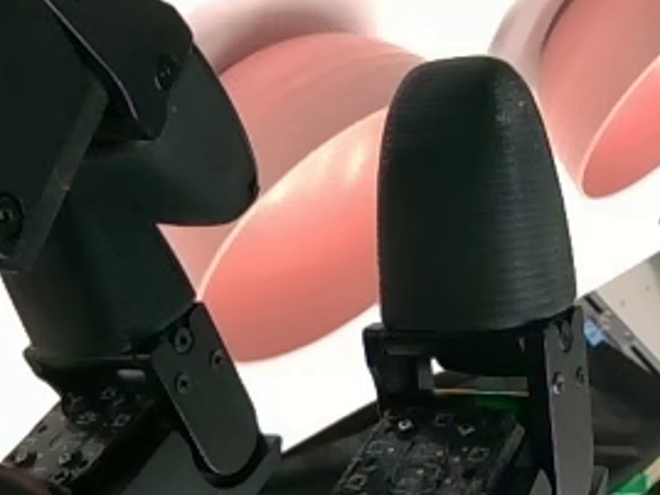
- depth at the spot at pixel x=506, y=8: 15.3 inches
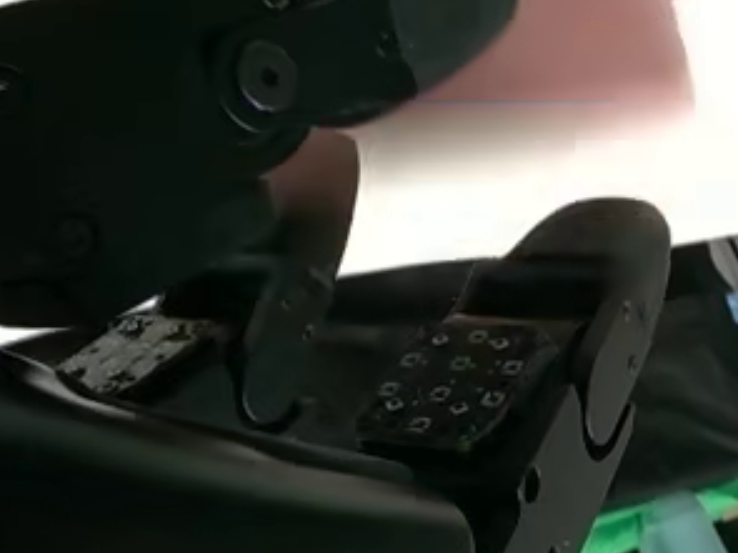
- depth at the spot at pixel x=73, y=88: 3.5 inches
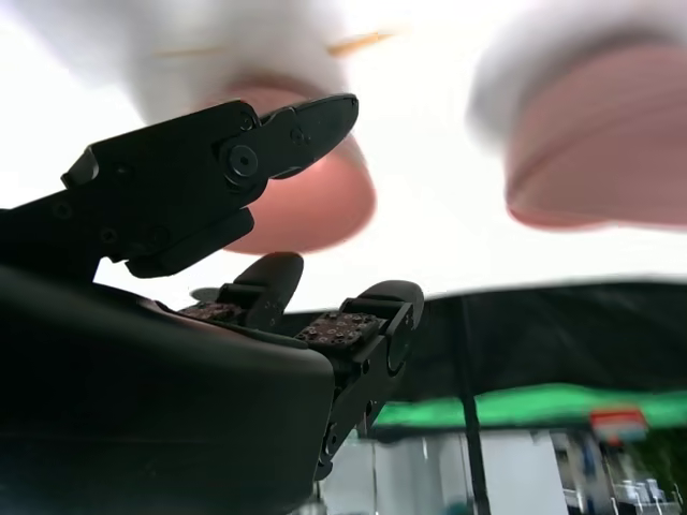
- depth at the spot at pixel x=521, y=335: 35.2 inches
